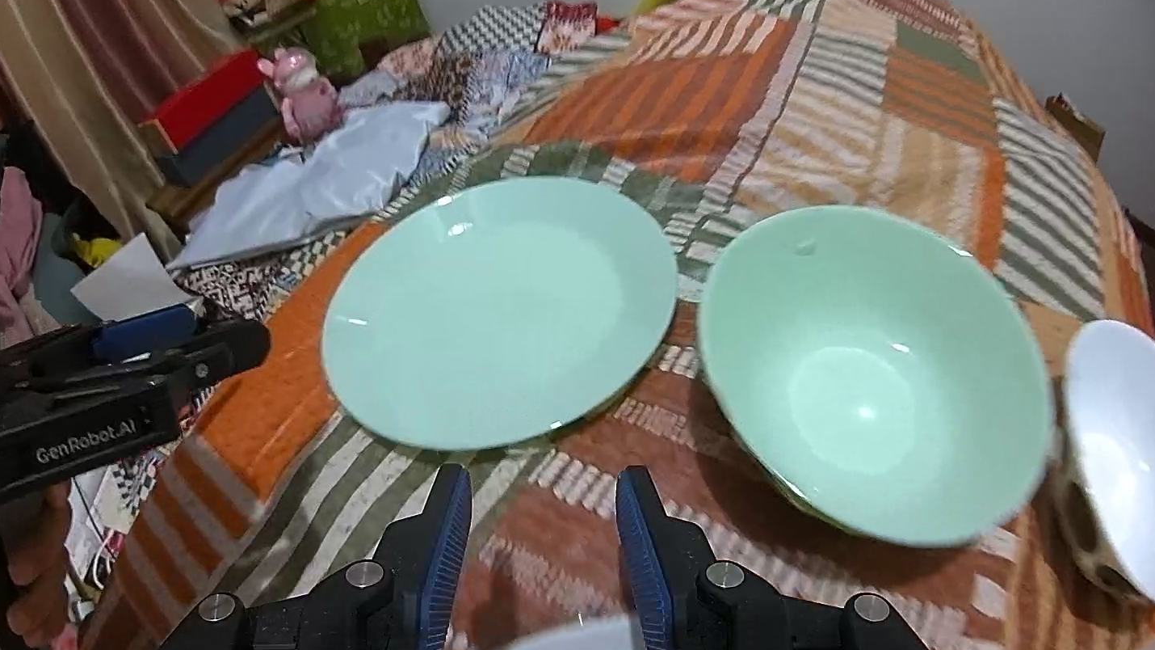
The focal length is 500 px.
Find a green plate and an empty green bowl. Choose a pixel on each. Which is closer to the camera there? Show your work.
Green plate: pixel (497, 318), depth: about 25.0 cm
Empty green bowl: pixel (877, 374), depth: about 17.9 cm
Comparison: 17.9 < 25.0
Closer to the camera: empty green bowl
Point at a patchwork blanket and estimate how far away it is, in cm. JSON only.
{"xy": [837, 91], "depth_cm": 31.3}
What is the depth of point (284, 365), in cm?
25.8
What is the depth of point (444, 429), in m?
0.203
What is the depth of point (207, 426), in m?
0.236
